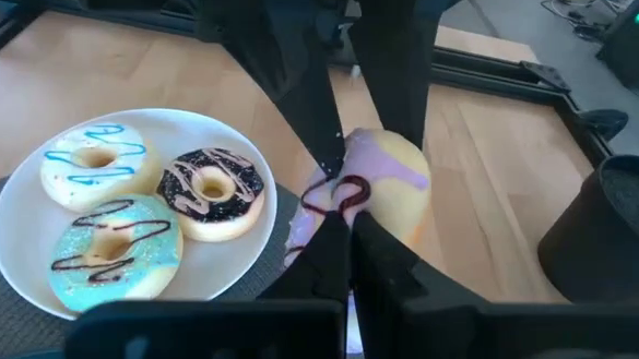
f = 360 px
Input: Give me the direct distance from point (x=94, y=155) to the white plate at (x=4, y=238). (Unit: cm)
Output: 7.7 cm.
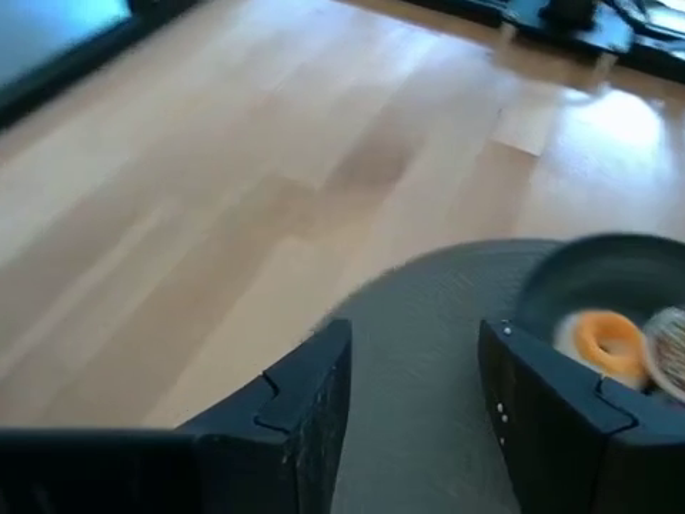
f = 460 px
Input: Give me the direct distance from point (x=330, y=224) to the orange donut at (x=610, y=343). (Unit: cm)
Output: 18.9 cm.
